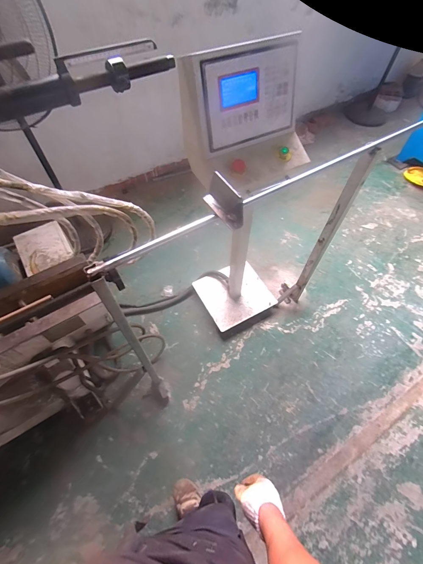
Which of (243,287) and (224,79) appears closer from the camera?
(224,79)

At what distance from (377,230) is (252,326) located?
1.236 m

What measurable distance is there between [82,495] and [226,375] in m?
0.828

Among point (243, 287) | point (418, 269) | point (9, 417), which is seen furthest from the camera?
point (418, 269)

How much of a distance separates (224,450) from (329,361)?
0.714 m

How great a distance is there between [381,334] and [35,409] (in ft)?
5.930

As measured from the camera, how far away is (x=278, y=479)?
1230 mm

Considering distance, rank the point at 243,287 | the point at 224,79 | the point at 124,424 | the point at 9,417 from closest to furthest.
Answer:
the point at 224,79 < the point at 9,417 < the point at 124,424 < the point at 243,287

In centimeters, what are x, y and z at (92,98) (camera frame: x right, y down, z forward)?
(-62.8, -96.8, 147.0)

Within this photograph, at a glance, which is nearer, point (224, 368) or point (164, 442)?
point (164, 442)

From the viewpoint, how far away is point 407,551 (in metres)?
1.113

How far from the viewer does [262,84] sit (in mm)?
811

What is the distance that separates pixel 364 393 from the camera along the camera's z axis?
4.676 ft

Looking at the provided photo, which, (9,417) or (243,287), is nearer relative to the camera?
(9,417)

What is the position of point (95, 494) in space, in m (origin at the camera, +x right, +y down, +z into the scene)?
(-0.514, 0.937, 1.229)

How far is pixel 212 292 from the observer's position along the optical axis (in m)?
1.675

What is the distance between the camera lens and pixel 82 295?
1.082 meters

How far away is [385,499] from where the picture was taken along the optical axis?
3.932 ft

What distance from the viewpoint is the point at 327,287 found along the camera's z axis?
1774mm

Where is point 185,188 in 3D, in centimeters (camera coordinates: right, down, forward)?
(-21.0, -74.0, 220.3)

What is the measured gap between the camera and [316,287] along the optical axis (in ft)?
5.799

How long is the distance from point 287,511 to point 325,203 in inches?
77.03

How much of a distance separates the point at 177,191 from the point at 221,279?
932mm
